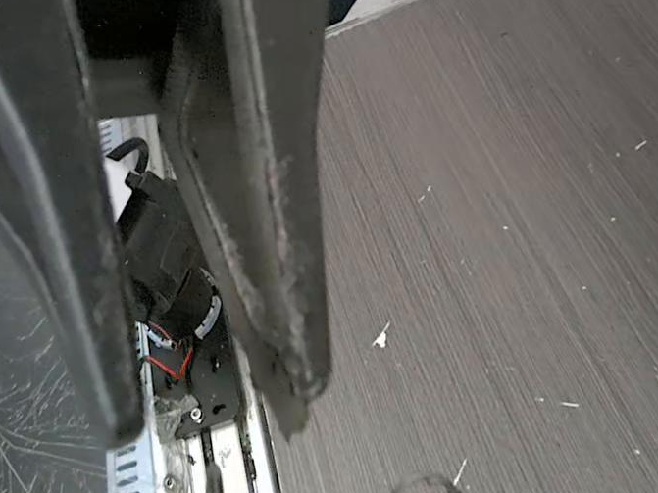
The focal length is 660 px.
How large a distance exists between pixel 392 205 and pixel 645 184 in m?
0.185

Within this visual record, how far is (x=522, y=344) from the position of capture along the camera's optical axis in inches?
19.61

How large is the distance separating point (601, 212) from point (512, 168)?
0.241 feet

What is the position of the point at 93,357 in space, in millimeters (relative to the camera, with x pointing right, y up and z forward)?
(-31, -14, 84)

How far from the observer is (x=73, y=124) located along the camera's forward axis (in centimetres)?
8.2

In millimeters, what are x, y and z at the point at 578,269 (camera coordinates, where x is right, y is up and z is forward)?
(172, -13, 517)

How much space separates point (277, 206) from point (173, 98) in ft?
0.180

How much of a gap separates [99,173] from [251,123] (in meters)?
0.024

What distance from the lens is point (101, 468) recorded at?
20.02 inches

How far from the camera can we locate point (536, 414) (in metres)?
0.473

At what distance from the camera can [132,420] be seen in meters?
0.086

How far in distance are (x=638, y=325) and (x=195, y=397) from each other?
31.5 centimetres

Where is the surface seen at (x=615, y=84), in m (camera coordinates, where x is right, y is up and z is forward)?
(0.230, 0.129, 0.588)

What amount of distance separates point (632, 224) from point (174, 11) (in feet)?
1.534

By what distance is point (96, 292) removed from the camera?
8.3 cm

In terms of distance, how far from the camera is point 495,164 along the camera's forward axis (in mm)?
574

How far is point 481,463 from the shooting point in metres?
0.465

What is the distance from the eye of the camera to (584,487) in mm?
448
